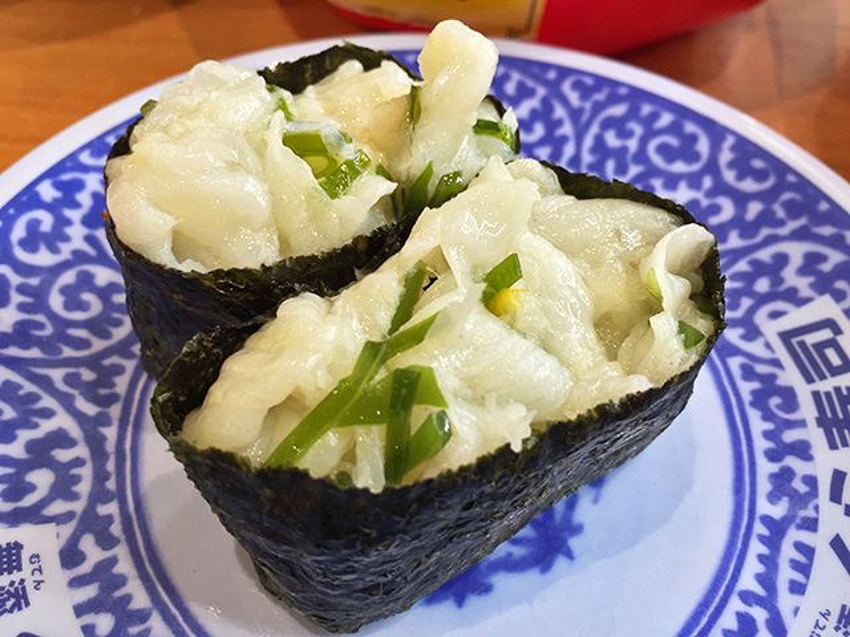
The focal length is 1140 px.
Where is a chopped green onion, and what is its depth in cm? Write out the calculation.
Pixel: (345, 394)
Endpoints: (271, 466), (436, 313)
Span in the image = √((436 - 271)² + (466 - 313)²) = 225 px
Actual span ≈ 2.1 cm
Depth = focal length × actual span / span in the image = 1140 × 2.1 / 225 = 10.6 cm
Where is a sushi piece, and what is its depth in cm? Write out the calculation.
Pixel: (446, 389)
Endpoints: (219, 516), (709, 234)
Span in the image = √((709 - 219)² + (516 - 234)²) = 565 px
Actual span ≈ 5.6 cm
Depth = focal length × actual span / span in the image = 1140 × 5.6 / 565 = 11.3 cm
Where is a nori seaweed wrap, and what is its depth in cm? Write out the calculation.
Pixel: (462, 499)
Endpoints: (247, 551), (717, 256)
Span in the image = √((717 - 247)² + (551 - 256)²) = 555 px
Actual span ≈ 5.5 cm
Depth = focal length × actual span / span in the image = 1140 × 5.5 / 555 = 11.3 cm
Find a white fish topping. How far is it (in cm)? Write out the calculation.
Pixel: (466, 341)
Endpoints: (183, 429), (713, 242)
Span in the image = √((713 - 183)² + (429 - 242)²) = 562 px
Actual span ≈ 5.7 cm
Depth = focal length × actual span / span in the image = 1140 × 5.7 / 562 = 11.6 cm
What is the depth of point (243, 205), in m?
0.12
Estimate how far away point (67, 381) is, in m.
0.14
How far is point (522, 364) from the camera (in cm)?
11.1
